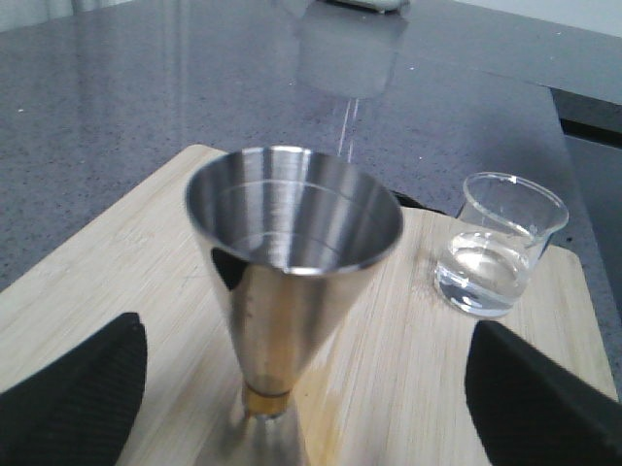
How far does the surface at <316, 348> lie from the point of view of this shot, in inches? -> 4.9 inches
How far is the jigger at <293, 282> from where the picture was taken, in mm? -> 94 millimetres
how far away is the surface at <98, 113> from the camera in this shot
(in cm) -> 41.4 centimetres
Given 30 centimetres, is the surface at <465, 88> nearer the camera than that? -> Nope
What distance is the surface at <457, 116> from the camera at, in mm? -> 539 millimetres
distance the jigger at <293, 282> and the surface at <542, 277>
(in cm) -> 23.9 centimetres
